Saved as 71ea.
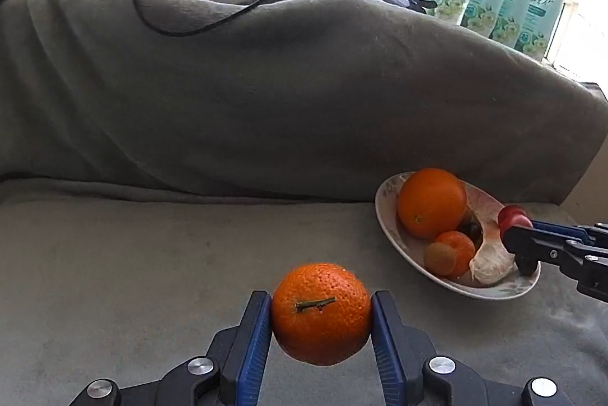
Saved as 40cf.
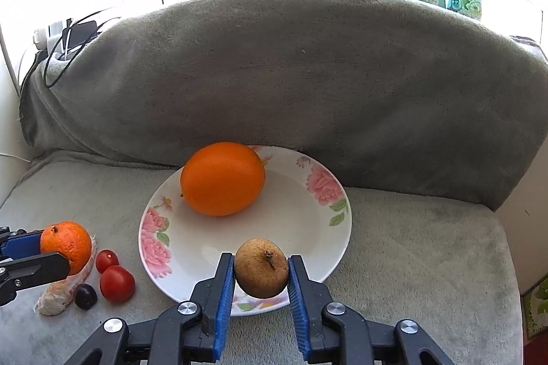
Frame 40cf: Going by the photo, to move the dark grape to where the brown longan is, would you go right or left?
right
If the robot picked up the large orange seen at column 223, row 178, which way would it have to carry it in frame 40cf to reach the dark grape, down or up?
down
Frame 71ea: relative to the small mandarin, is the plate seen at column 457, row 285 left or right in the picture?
right
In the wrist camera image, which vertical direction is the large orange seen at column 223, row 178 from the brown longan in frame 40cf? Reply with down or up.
up
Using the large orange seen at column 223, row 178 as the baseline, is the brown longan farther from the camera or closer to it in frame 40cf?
closer
